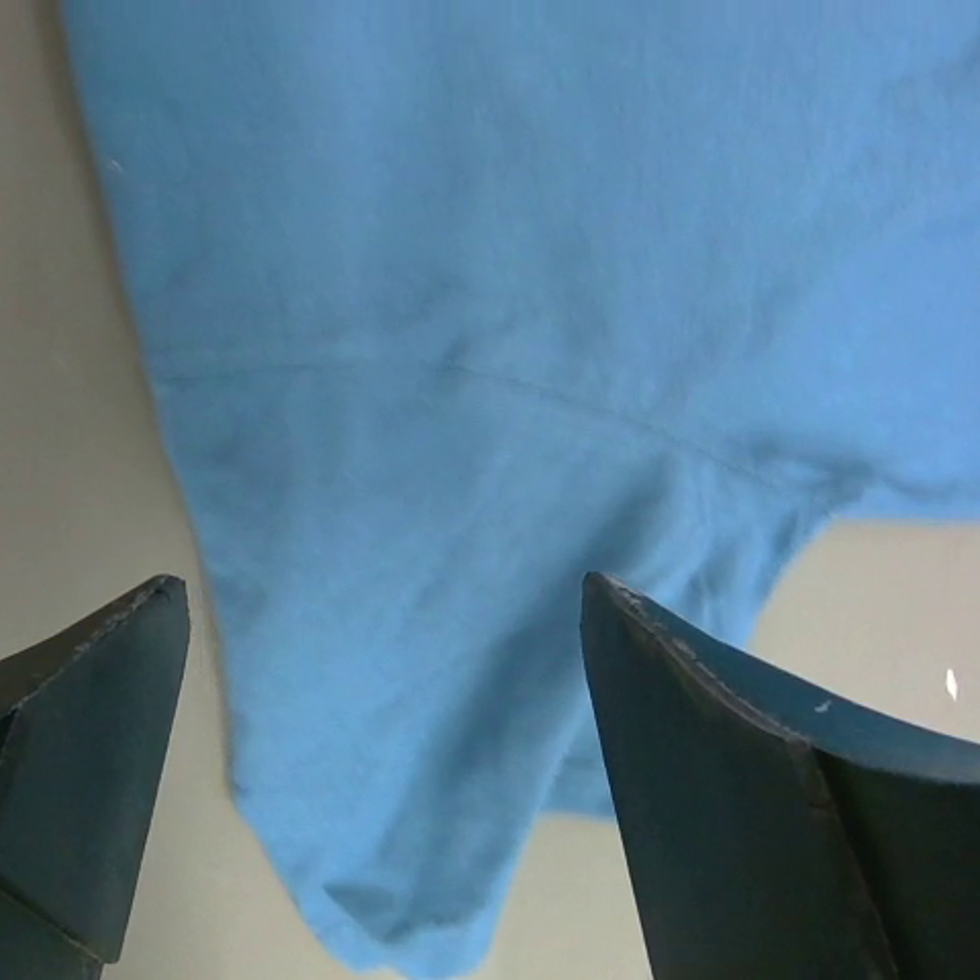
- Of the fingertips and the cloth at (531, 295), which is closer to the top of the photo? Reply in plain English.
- The cloth at (531, 295) is nearer the top of the photo than the fingertips.
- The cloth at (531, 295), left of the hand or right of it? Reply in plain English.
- Looks like right.
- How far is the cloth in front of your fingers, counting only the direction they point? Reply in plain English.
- Looks like 8.9cm.
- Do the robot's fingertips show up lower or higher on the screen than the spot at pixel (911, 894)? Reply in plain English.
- In the image, the robot's fingertips appear higher than the spot at pixel (911, 894).
